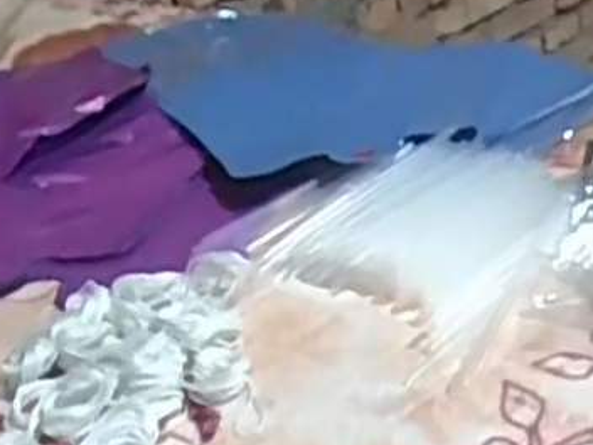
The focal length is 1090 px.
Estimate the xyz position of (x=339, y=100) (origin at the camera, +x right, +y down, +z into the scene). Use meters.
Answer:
(0.034, -0.097, 0.869)

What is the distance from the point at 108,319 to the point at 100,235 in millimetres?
97

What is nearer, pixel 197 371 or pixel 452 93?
pixel 197 371

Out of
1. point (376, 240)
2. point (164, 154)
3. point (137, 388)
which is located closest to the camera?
point (137, 388)

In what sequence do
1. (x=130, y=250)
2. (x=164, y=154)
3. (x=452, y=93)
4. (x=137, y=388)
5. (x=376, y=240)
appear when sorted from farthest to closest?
(x=452, y=93) > (x=164, y=154) > (x=130, y=250) > (x=376, y=240) > (x=137, y=388)

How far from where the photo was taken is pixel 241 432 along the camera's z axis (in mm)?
483

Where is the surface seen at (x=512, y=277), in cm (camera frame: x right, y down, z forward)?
(10.8, 2.7, 54.0)

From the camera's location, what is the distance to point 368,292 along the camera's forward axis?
1.848 feet

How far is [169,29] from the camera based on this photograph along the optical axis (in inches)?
37.40

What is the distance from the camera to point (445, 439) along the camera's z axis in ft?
1.500

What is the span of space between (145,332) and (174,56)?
1.515 ft

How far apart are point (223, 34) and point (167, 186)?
27.2 cm

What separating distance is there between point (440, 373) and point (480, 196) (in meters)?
0.130

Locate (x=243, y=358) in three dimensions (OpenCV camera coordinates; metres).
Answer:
(-0.025, 0.064, 0.517)

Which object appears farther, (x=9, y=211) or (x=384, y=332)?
(x=9, y=211)

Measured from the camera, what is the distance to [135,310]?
55.8 cm

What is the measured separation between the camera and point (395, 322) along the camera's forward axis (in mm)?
542

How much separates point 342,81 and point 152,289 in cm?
34.4

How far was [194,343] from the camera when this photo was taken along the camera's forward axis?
0.522 m

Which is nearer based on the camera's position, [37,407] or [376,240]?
[37,407]

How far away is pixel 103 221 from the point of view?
653 mm

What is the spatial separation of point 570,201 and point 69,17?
0.611 m

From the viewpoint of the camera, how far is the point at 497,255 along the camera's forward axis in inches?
21.72
